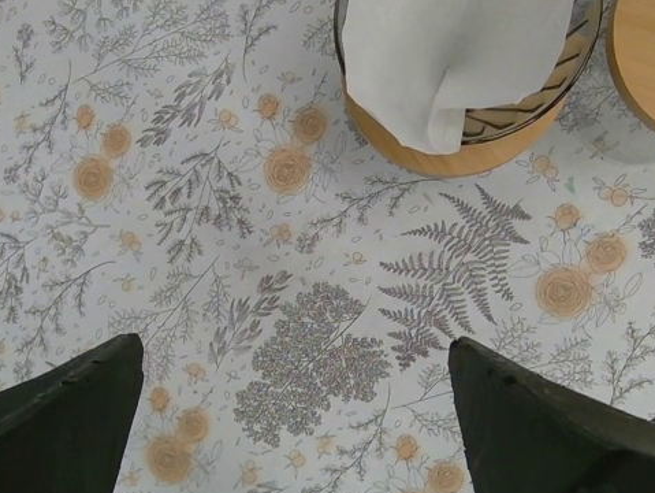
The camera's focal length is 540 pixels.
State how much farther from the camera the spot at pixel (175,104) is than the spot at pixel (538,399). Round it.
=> 37 cm
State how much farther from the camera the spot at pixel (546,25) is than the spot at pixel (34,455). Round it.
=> 13 cm
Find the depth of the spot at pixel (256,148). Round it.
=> 45 cm
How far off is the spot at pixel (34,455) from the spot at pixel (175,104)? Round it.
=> 42 cm
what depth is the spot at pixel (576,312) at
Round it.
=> 41 cm
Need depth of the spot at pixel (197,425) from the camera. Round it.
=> 46 cm
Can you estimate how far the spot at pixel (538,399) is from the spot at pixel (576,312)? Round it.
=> 35 cm
